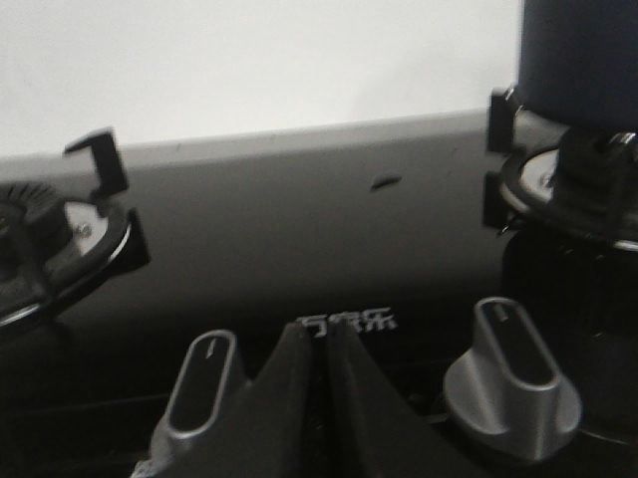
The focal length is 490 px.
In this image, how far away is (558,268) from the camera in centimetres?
26.6

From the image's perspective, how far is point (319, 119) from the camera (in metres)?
0.560

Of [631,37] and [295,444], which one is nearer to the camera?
[295,444]

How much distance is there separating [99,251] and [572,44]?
0.301 metres

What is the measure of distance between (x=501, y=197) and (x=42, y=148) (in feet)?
1.594

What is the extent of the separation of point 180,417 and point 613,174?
0.225m

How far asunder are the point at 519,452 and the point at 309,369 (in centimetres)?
9.7

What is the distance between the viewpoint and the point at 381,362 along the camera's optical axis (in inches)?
8.53

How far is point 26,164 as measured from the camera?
53.0 centimetres

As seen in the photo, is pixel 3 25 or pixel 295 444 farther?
pixel 3 25

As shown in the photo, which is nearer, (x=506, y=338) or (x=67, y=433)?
(x=506, y=338)

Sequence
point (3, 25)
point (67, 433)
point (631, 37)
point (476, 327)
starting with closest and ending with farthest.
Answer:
1. point (476, 327)
2. point (67, 433)
3. point (631, 37)
4. point (3, 25)

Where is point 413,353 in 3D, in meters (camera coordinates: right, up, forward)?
(0.042, -0.060, 0.221)

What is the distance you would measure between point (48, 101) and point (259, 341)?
1.420 ft

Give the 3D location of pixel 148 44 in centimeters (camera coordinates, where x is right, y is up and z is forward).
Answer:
(-17.7, 18.1, 51.2)

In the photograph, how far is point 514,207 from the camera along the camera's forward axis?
1.084ft

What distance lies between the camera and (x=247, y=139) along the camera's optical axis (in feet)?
1.775

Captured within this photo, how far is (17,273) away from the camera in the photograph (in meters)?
0.287

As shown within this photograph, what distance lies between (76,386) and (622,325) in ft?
0.816

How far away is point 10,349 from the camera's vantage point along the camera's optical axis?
25.3 centimetres

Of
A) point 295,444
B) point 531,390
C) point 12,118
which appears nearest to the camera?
point 295,444

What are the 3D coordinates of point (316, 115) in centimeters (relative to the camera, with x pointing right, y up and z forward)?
(-0.4, 11.9, 55.8)

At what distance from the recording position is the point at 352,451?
6.7 centimetres
